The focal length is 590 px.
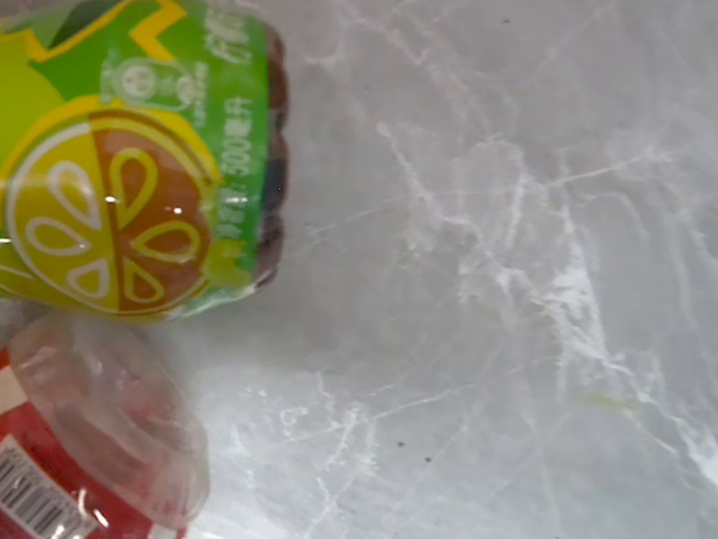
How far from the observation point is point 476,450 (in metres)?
0.19

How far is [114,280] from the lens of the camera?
0.348ft

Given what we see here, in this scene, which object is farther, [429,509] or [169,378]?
[429,509]

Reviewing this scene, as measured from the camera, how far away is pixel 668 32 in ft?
0.65

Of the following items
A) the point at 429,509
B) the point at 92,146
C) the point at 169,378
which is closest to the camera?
the point at 92,146

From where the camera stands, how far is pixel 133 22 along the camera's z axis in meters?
0.10

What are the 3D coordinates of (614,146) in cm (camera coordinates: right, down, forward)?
(6.5, -3.1, 19.5)

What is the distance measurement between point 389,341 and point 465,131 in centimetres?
5.9

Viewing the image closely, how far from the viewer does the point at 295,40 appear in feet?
0.56

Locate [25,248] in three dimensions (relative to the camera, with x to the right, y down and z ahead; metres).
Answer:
(-0.064, -0.004, 0.102)

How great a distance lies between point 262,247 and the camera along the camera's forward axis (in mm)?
116

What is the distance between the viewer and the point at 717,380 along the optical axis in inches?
8.03

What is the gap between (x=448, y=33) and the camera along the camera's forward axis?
0.18 m

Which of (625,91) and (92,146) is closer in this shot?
(92,146)

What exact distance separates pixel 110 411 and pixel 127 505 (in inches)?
0.70

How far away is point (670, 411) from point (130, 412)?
0.510ft

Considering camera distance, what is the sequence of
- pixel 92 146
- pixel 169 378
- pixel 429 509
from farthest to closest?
pixel 429 509 → pixel 169 378 → pixel 92 146

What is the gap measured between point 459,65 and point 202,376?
0.11 meters

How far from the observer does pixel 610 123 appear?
194 mm

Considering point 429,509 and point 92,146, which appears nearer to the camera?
point 92,146

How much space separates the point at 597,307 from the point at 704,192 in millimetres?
40

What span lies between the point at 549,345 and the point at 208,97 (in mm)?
128

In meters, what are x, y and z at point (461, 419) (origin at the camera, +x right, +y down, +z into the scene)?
(0.027, 0.041, 0.187)
